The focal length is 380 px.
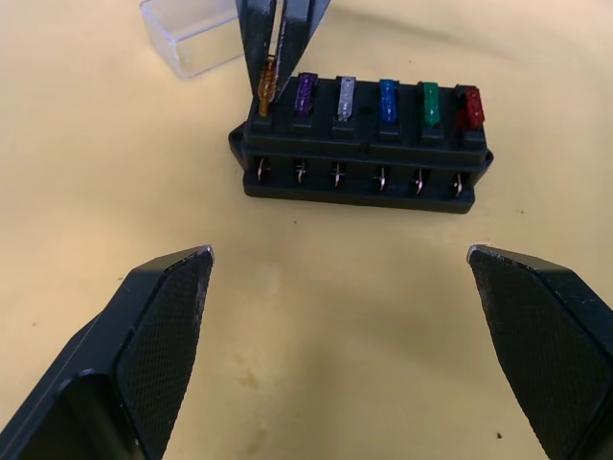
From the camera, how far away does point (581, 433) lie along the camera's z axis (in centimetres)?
6.1

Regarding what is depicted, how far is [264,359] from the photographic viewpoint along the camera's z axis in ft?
0.43

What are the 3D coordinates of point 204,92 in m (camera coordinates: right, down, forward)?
(-0.052, -0.068, 0.191)

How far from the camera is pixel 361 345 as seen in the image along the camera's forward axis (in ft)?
0.43

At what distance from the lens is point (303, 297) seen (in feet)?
0.47

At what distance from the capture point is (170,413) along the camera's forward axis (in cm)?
7.2

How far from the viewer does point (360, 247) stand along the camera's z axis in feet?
0.51

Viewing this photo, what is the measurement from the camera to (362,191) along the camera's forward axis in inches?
5.89

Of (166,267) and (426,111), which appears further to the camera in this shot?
(426,111)

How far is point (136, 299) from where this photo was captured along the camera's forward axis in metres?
0.07

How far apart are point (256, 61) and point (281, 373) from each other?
109mm

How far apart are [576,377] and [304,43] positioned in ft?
0.41

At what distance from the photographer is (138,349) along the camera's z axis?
6.1 centimetres

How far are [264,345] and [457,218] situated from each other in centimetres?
9.6

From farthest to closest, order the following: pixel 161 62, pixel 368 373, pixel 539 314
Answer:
pixel 161 62, pixel 368 373, pixel 539 314

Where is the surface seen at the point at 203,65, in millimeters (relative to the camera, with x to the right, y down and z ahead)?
(-53, -83, 194)

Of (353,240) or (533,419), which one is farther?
(353,240)

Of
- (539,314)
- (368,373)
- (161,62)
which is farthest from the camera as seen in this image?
(161,62)

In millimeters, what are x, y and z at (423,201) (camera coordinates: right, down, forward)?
(47, -10, 150)

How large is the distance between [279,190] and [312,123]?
29mm

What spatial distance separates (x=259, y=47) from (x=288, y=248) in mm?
75

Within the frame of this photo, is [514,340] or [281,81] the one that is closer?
[514,340]

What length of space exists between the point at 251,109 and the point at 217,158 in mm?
38
